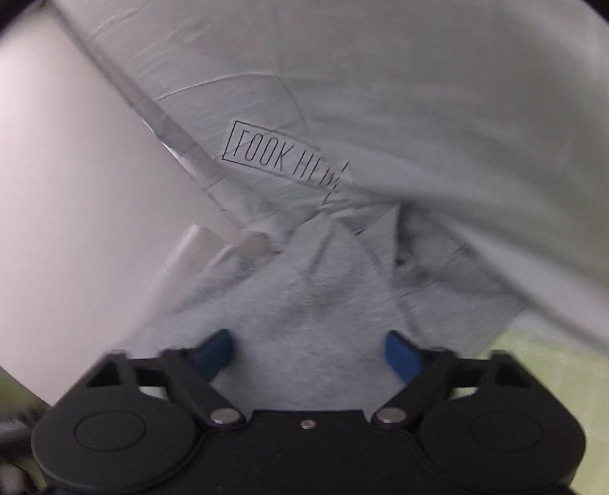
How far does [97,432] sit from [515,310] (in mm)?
221

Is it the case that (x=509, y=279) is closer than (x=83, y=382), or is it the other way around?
(x=83, y=382)

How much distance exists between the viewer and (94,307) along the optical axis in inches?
9.89

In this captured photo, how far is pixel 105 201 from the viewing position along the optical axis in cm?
24.3

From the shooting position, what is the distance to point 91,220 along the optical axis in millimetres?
237

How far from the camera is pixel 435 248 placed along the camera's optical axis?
0.19 meters

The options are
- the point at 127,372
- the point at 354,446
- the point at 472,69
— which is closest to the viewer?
the point at 354,446

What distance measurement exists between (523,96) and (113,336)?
0.41 m

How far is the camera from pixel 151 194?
0.28 metres

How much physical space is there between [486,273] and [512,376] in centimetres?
11.2

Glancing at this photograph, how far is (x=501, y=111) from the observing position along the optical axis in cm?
10.1

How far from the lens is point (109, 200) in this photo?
24.6cm

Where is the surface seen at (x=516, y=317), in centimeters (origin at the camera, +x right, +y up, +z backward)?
(14.3, -3.8, -15.7)

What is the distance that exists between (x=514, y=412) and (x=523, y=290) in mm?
151

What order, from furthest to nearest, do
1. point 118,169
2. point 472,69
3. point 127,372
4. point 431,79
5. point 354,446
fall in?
point 118,169
point 431,79
point 472,69
point 127,372
point 354,446

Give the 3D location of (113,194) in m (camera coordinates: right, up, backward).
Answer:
(-0.217, 0.075, -0.247)

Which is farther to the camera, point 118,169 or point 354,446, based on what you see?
point 118,169

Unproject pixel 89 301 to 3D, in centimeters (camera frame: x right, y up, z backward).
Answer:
(-25.4, -4.4, -24.7)

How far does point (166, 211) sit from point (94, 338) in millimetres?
177

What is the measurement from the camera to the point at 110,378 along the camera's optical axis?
2.74 inches

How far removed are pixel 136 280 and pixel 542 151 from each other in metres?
0.38

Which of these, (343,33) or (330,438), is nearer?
(330,438)

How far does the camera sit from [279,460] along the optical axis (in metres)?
0.04
